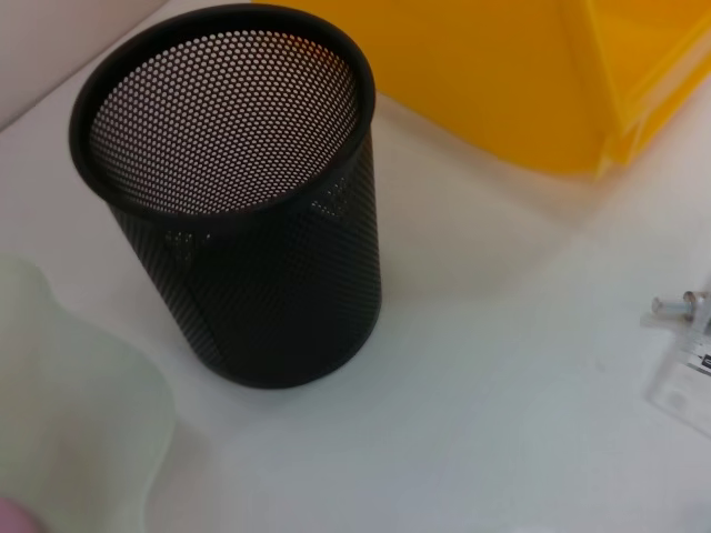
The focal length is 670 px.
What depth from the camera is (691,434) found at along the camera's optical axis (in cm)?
22.5

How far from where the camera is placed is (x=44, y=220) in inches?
11.86

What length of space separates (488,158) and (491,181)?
13mm

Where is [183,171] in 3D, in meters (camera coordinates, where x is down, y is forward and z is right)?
(-0.034, 0.236, -0.057)

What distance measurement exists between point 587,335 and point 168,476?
157 millimetres

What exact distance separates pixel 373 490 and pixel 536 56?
156 millimetres

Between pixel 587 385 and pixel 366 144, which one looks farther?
pixel 587 385

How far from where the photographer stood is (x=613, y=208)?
0.280 m

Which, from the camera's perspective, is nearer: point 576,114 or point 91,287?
point 576,114

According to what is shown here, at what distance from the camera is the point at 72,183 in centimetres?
31.2

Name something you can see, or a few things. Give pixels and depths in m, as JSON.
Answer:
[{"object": "bin", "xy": [488, 77], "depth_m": 0.259}, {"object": "pen holder", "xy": [250, 223], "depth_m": 0.167}]

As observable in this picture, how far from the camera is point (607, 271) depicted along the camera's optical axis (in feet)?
0.864

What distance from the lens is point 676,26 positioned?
319 mm

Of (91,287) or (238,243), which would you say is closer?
(238,243)

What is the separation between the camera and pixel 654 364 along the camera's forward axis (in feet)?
0.788

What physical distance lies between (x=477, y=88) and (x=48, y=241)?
192mm

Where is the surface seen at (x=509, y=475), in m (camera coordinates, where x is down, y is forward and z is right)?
(0.068, 0.223, 0.053)

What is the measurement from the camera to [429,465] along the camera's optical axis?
22.7 cm
